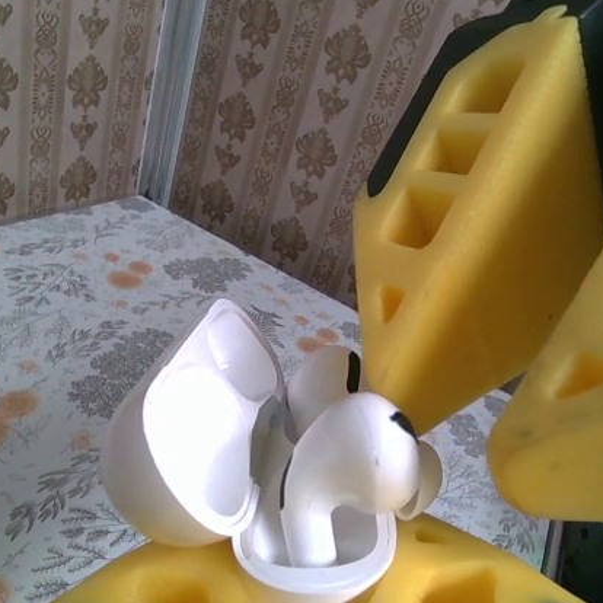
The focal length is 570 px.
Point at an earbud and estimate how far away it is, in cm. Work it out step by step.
Position in the image: (357, 459)
Opposite edges: (281, 516), (414, 433)
Size in the image = sqrt((414 - 281)^2 + (516 - 433)^2) = 157 px
Actual size: about 2.0 cm
Depth = focal length * actual size / size in the image = 570 * 2.0 / 157 = 7.3 cm
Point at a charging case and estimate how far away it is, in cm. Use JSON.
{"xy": [198, 444], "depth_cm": 7.3}
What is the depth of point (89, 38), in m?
0.72
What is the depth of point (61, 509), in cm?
40.3
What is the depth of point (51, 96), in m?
0.72
